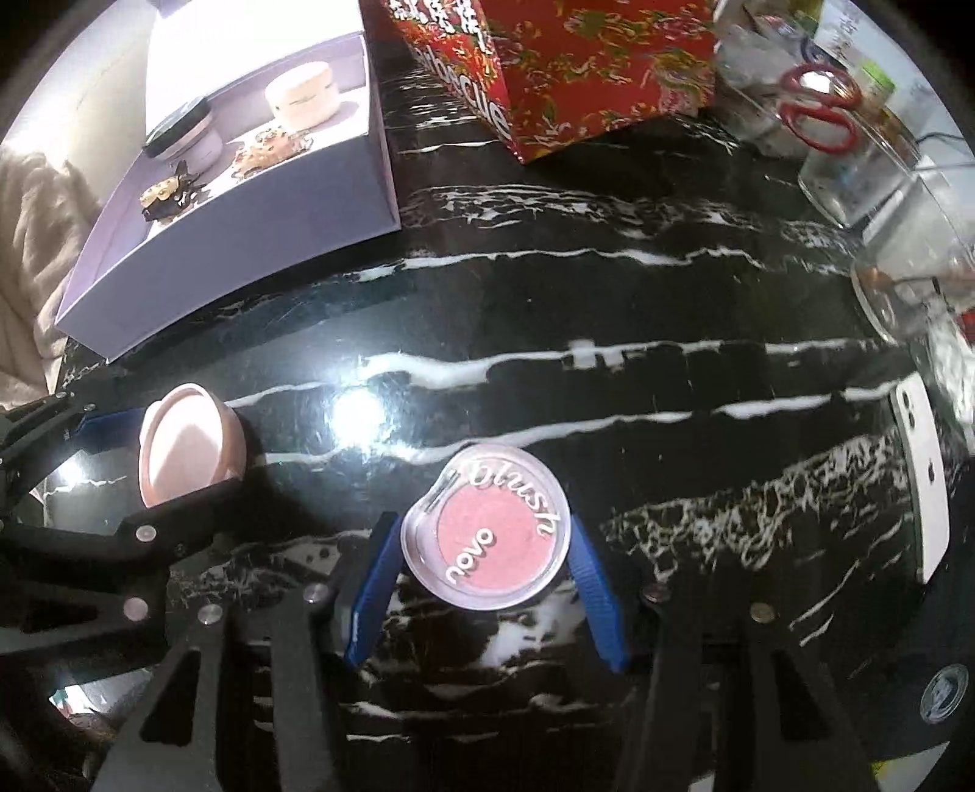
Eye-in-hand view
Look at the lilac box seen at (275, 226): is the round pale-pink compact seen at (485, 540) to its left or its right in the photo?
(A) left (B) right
B
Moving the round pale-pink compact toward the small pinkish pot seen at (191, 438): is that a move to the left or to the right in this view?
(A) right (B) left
B
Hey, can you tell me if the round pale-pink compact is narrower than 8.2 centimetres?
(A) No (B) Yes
B
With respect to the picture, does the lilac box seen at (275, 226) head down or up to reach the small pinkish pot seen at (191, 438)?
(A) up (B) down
B
